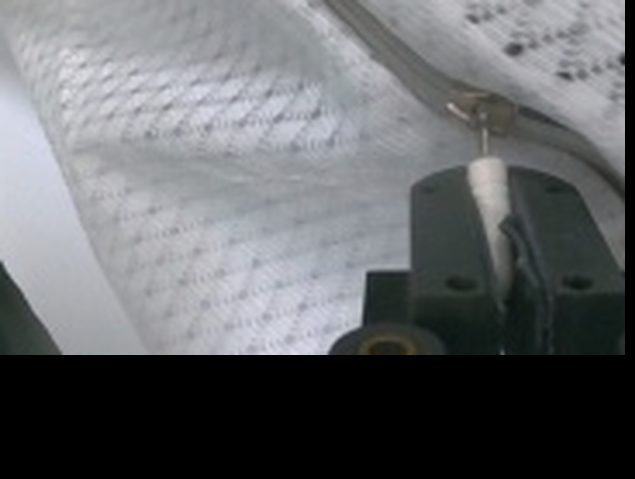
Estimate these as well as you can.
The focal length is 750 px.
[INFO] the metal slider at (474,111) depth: 11.3cm
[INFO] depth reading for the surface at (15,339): 29.6cm
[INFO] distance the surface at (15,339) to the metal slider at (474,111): 23.7cm
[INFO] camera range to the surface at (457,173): 11.1cm
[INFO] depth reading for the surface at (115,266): 17.8cm
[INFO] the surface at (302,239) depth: 15.1cm
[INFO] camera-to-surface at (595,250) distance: 7.9cm
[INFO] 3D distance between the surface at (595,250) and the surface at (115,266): 12.5cm
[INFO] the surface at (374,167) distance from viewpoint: 14.0cm
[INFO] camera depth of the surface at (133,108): 18.0cm
